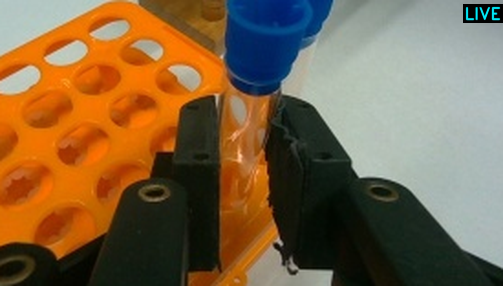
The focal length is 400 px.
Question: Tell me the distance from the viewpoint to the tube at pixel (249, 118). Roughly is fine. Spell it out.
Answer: eight centimetres

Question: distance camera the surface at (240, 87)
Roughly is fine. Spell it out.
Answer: eight centimetres

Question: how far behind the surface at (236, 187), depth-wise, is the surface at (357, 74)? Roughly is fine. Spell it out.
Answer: thirteen centimetres

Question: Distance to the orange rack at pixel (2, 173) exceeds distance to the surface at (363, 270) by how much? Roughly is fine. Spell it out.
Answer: five centimetres

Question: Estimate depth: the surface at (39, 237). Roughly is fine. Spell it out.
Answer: eleven centimetres

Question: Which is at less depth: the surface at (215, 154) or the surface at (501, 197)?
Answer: the surface at (215, 154)

